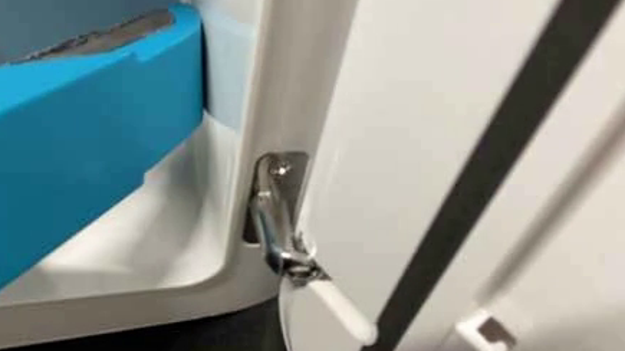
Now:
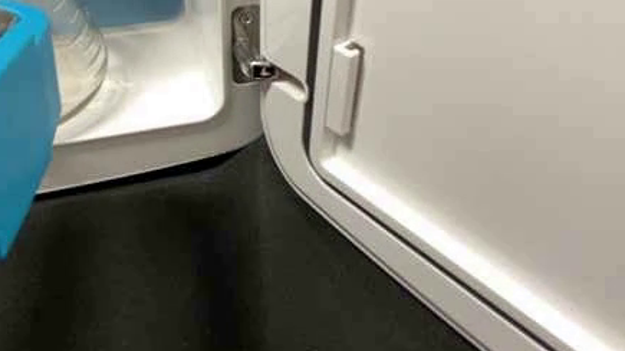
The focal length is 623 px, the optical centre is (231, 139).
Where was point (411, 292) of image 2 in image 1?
out of view
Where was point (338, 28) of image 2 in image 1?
[473, 298]
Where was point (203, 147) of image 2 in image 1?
[182, 311]
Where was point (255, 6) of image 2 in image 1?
[299, 155]
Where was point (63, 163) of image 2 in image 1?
out of view
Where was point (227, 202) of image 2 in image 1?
out of view
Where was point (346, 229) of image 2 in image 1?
out of view
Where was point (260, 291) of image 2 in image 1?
out of view
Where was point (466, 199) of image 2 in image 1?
out of view
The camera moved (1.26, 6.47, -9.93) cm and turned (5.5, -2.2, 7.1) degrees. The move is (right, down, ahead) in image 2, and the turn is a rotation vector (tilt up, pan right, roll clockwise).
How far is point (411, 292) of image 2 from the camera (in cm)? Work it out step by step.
Match in image 1: out of view, so can't triangulate
Depth by eye ≈ 22.9 cm
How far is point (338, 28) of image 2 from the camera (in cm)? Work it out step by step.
Match in image 1: (473, 298)
Lens distortion: small
With the camera's turn undone = (473, 298) rotated by (-5.5, 2.2, -7.1) degrees = (531, 332)
Disparity in y = 332 - 28 = 304 px
Pixels from centre = 332 - 139 = 193 px
Depth = (focal length * move down - pixels from centre * move ahead) / disparity = (623 * 6.47 - 193 * (-9.93)) / 304 = (4030.81 - (-1916.49)) / 304 = 5947.3 / 304 = 19.6 cm
